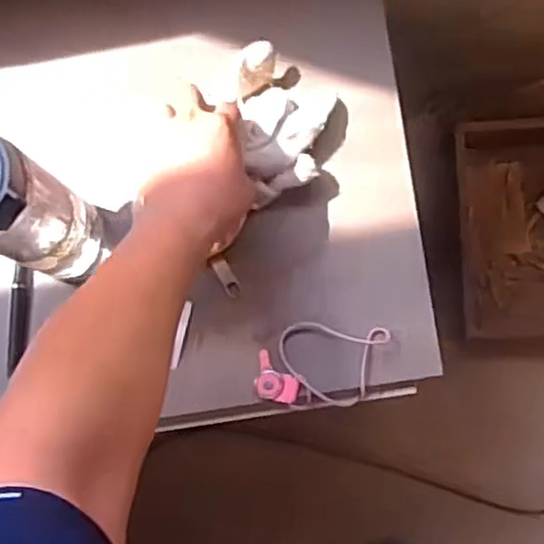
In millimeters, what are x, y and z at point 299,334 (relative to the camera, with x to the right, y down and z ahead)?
(25, 56, 606)

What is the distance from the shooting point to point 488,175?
1.34 m

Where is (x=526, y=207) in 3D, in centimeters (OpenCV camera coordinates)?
(49.1, -11.8, 135.6)

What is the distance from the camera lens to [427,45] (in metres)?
1.24

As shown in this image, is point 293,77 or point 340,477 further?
point 340,477

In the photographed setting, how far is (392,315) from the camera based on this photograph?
59.8 centimetres

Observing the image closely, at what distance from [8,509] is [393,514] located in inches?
42.04

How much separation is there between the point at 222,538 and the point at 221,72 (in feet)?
2.71

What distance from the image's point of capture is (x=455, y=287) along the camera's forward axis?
1.30m

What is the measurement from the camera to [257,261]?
0.62 meters

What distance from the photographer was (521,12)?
122.5 cm

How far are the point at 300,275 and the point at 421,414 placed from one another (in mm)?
737

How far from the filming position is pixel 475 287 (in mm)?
1301

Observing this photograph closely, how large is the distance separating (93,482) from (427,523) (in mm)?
1038

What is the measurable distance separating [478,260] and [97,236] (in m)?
0.88

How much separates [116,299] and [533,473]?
3.580 feet

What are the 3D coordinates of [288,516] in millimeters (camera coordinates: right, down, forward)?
(30, 446, 1233)

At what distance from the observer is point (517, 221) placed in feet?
4.44

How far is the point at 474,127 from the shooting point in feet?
4.31
